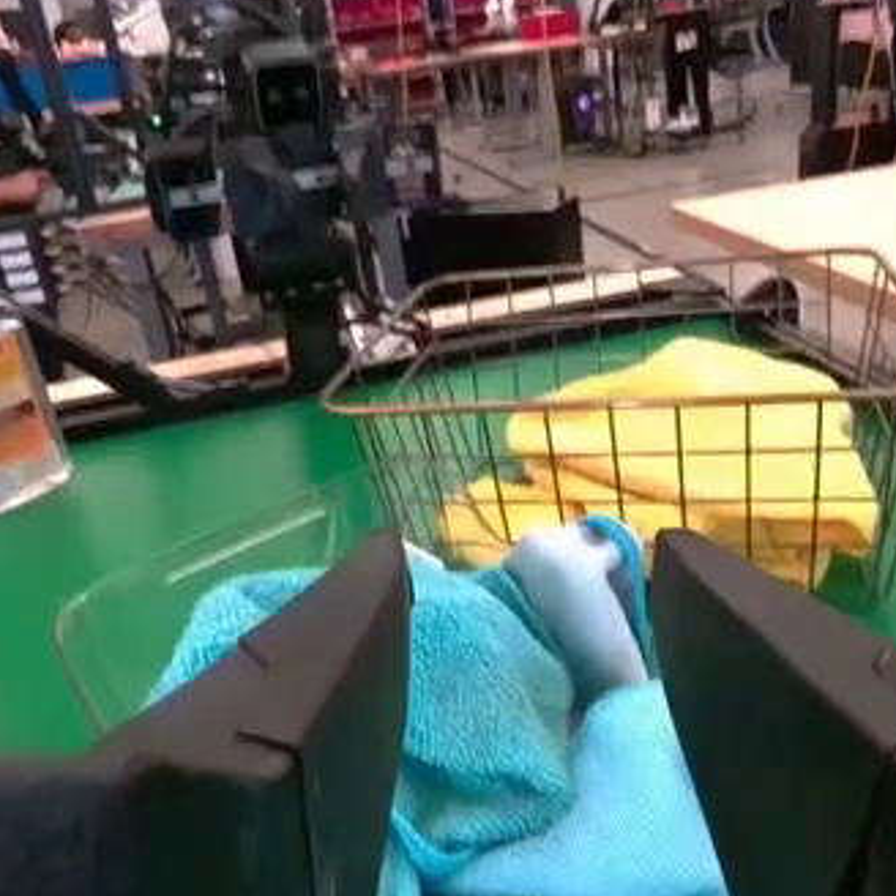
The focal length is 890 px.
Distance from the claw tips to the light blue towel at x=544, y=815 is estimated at 154 mm.
